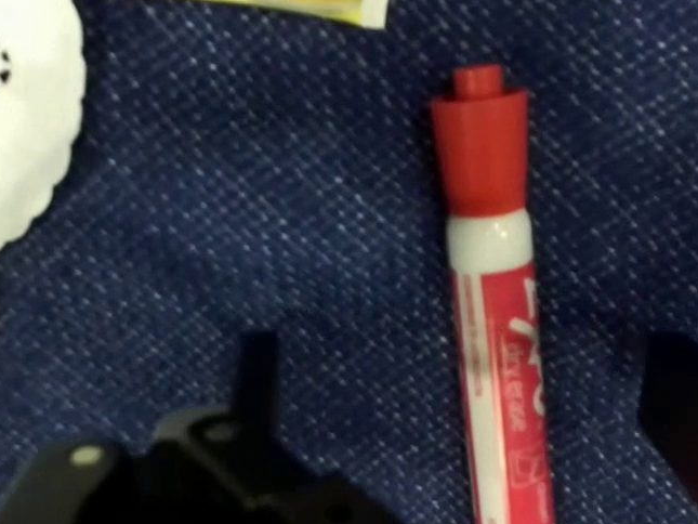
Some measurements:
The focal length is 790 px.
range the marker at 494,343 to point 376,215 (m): 0.036
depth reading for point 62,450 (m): 0.109
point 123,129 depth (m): 0.164
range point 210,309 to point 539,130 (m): 0.080
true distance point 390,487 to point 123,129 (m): 0.103
